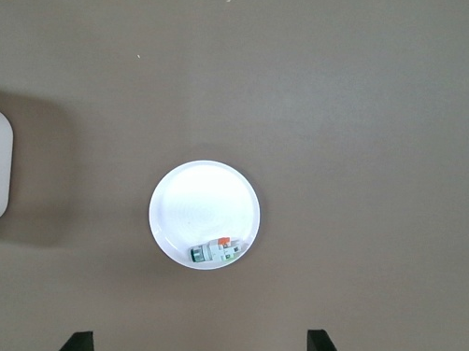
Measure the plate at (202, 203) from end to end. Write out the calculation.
Actual span: about 18.4 cm
Edges: (149, 215), (259, 215)
Apparent span = 259 - 149 = 110 px
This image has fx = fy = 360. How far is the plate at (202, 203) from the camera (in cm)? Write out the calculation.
Distance from the camera = focal length * actual span / apparent span = 360 * 18.4 / 110 = 60.2 cm
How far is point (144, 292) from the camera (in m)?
0.643
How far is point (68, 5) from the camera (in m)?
0.574
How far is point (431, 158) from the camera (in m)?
0.599
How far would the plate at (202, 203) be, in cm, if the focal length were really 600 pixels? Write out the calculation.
Distance from the camera = focal length * actual span / apparent span = 600 * 18.4 / 110 = 100.4 cm
